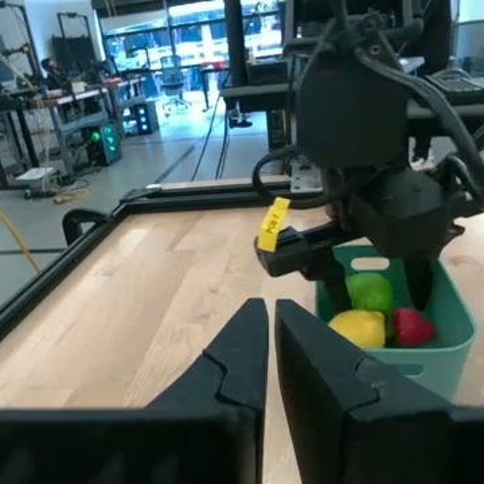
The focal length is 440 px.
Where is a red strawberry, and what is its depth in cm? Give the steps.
Pixel: (413, 328)
Edges: (394, 327), (433, 327)
Size in pixels = 433 - 394 = 39 px
Physical size ~ 2.9 cm
Distance from the camera = focal length * physical size / size in pixels = 440 * 2.9 / 39 = 32.7 cm
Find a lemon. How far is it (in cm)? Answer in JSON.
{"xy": [359, 324], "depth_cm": 32.1}
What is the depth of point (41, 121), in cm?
362.2
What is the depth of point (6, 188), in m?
3.971
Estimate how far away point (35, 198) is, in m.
3.756
